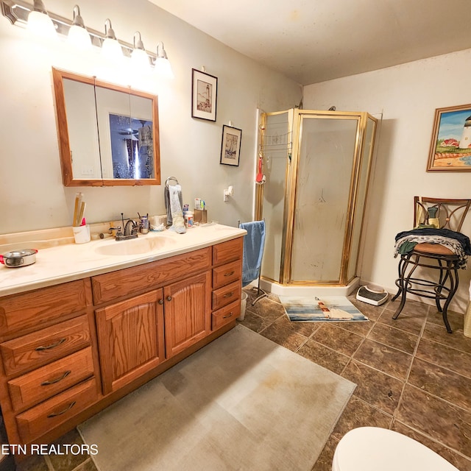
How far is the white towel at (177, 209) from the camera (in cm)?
197.9
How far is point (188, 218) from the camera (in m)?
2.084
